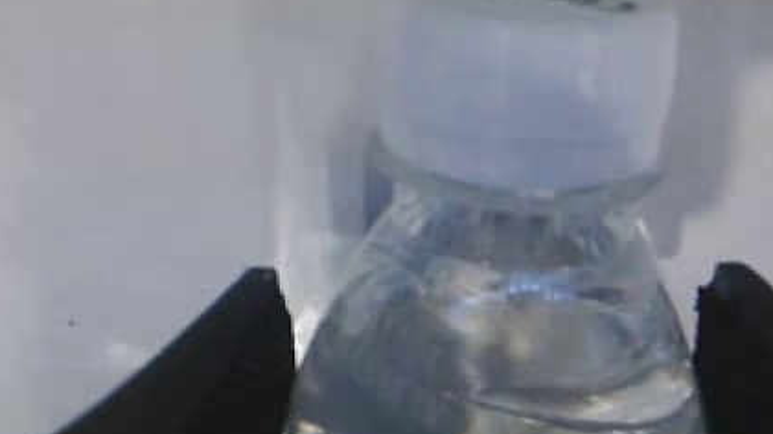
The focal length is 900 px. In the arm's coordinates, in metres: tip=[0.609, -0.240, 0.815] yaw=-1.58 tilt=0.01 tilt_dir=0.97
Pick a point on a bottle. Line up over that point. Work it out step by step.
Bottle: pixel (497, 422)
Going straight down, the gripper lands at: (489, 293)
Error right in the image ≈ 0.000 m
Error up in the image ≈ 0.003 m
Image right, in the arm's axes = (cos(yaw), sin(yaw)) = (cos(-1.58), sin(-1.58)) = (-0.009, -1.000)
Image up, in the arm's axes = (-sin(yaw), cos(yaw)) = (1.000, -0.009)
Move = error right × image right + error up × image up = 0.000 × (-0.009, -1.000) + 0.003 × (1.000, -0.009) = (0.003, 0.000) m
Target = tip + move = (0.609, -0.240) + (0.003, 0.000) = (0.612, -0.240) m
Length of the move = √(0.003² + 0.000²) = 0.003 m
Already lined up (within 0.02 m)? 0.003 < 0.02, so yes
